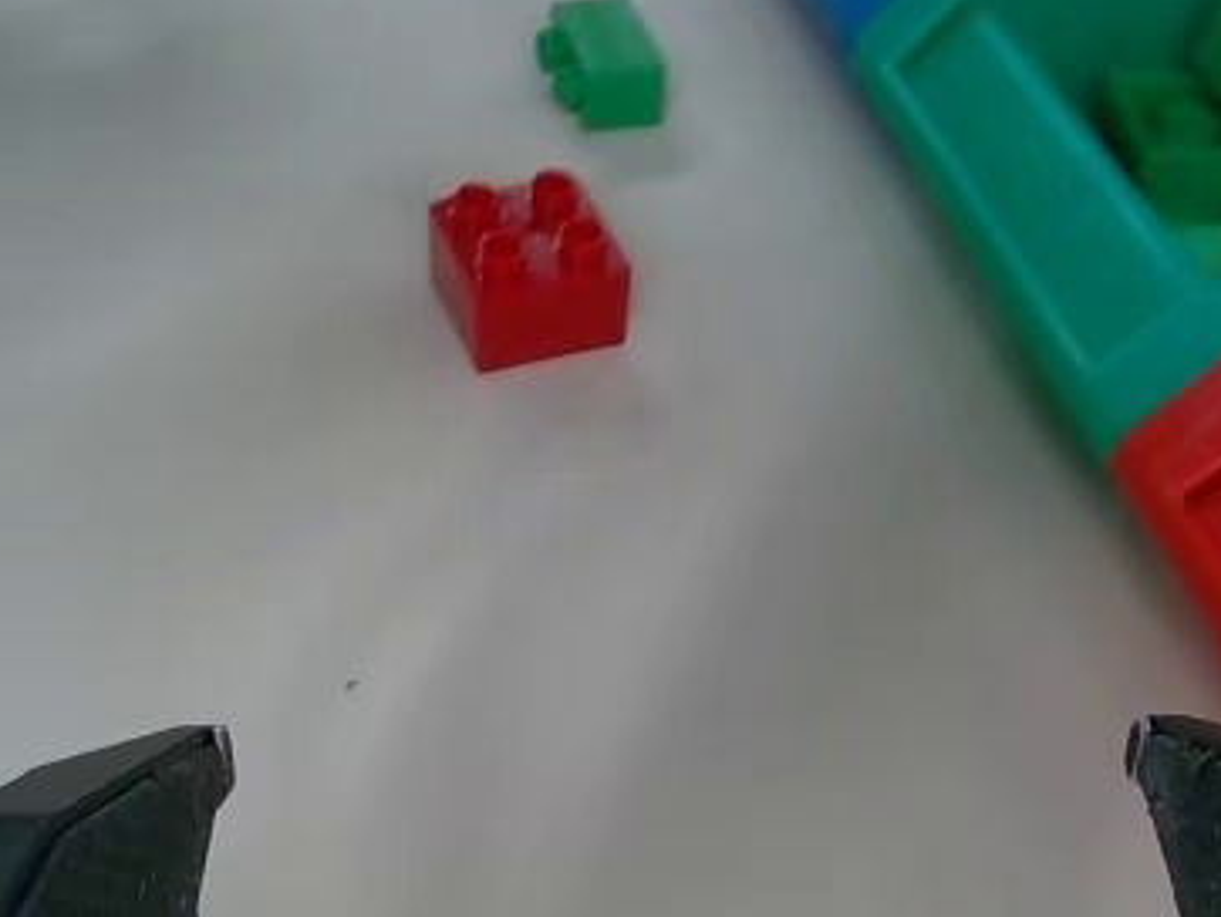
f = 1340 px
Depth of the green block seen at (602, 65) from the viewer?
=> It's roughly 30.3 centimeters from the lens.
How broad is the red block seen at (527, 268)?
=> I'd say 3.8 centimeters.
